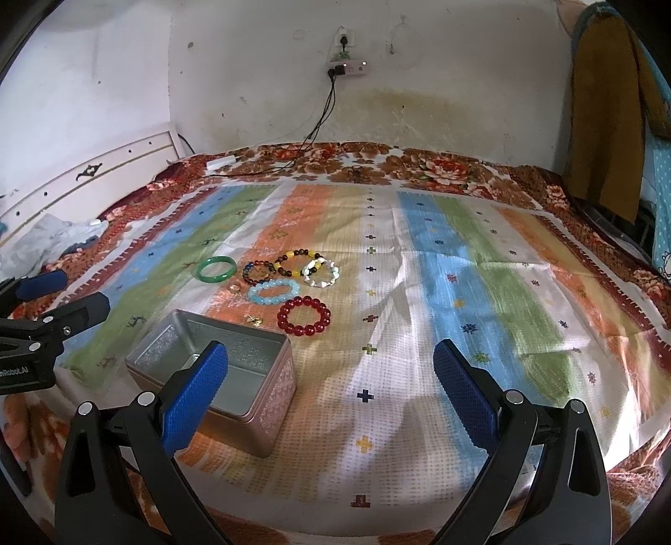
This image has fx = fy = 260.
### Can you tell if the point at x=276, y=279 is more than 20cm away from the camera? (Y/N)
Y

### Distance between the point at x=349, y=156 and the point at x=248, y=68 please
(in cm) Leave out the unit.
69.5

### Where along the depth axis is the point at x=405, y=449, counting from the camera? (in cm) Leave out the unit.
17.8

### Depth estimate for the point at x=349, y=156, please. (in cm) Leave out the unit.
102.3

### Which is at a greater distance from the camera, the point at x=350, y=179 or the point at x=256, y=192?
point at x=350, y=179

